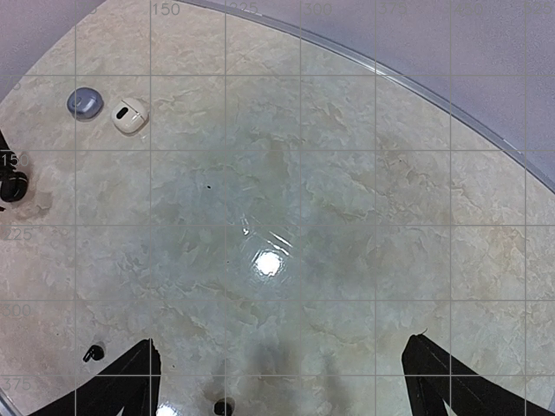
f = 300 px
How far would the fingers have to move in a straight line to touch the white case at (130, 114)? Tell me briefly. Something like 360 mm.
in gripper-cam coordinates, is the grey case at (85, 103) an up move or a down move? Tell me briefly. Up, in its own frame.
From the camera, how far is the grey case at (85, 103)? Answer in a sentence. It's 348 mm away.
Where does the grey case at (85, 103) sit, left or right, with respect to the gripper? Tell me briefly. Left, no doubt.
